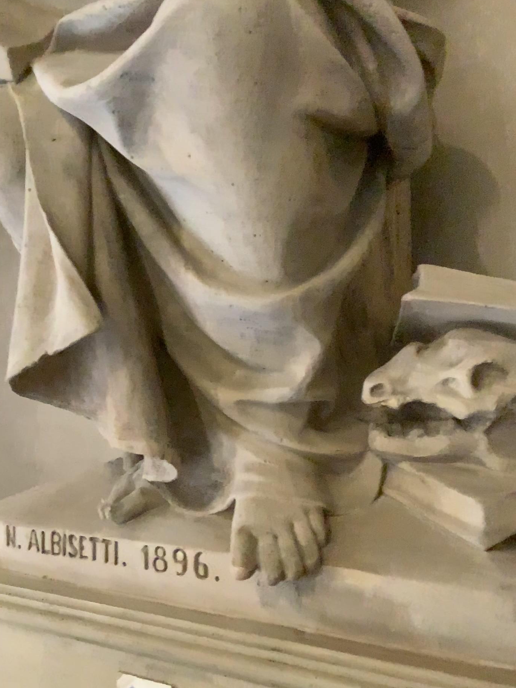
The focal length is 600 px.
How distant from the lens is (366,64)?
1.23 meters

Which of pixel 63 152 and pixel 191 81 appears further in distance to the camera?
pixel 63 152

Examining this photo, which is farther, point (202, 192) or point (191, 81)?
point (202, 192)

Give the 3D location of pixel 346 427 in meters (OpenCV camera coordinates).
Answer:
(0.21, 0.20, 1.43)

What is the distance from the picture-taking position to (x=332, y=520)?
1275mm

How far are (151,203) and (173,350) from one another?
0.33 metres

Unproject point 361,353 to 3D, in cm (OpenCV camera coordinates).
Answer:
(26, 2, 150)

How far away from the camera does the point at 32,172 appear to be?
1.27 m

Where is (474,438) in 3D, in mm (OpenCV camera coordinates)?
(443, 194, 1234)

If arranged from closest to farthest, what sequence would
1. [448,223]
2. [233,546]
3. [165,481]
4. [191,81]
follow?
[191,81], [233,546], [165,481], [448,223]

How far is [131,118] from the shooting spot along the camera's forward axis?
3.64ft

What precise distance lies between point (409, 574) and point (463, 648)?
14 cm

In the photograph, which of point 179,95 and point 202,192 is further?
point 202,192

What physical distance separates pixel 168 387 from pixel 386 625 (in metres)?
0.71

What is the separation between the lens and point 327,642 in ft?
3.69

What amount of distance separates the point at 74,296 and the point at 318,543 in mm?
682

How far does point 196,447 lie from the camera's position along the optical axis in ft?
4.78

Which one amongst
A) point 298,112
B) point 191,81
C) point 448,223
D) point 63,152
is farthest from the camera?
point 448,223

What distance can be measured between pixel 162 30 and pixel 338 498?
981 millimetres

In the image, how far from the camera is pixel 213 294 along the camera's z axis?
119cm

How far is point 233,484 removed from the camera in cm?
135

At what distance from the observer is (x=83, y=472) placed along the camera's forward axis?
171 cm

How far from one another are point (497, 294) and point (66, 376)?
3.12 feet
